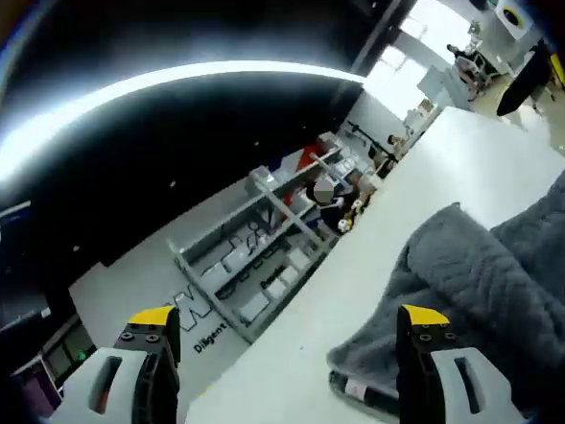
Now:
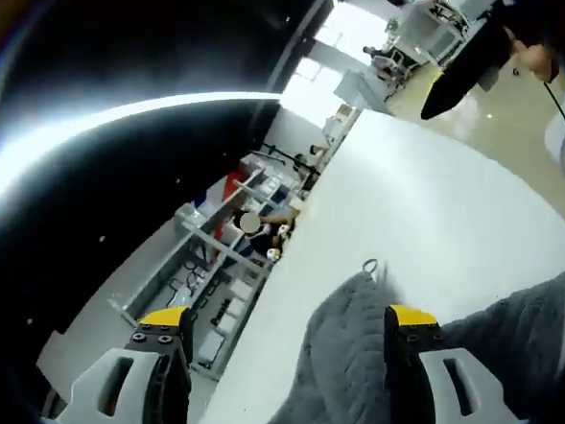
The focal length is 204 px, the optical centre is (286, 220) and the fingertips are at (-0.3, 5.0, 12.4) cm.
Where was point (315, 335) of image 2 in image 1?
[415, 247]
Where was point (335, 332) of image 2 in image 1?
[438, 238]
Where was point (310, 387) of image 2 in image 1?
[401, 298]
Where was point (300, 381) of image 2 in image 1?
[389, 298]
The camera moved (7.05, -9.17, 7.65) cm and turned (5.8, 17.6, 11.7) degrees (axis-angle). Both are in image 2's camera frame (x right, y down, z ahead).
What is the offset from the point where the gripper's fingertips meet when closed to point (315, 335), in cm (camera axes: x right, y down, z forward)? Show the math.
Same point in image 1: (415, 247)
Lens distortion: too large to triangulate
Depth by eye ≈ 21.8 cm
Right of the camera ≈ 3.4 cm
Down from the camera ≈ 13.9 cm
From the fingertips = (right, down, depth) − fingertips = (3.4, 13.9, 21.8) − (-0.3, 5.0, 12.4) = (3.7, 8.9, 9.4) cm
Between the fingers? no
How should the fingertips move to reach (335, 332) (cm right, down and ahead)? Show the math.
Same point in image 1: (438, 238)
Lens distortion: too large to triangulate
Depth by eye ≈ 19.4 cm
Right of the camera ≈ 5.3 cm
Down from the camera ≈ 12.2 cm
From the fingertips = (right, down, depth) − fingertips = (5.3, 12.2, 19.4) − (-0.3, 5.0, 12.4) = (5.6, 7.2, 7.0) cm
Between the fingers? no
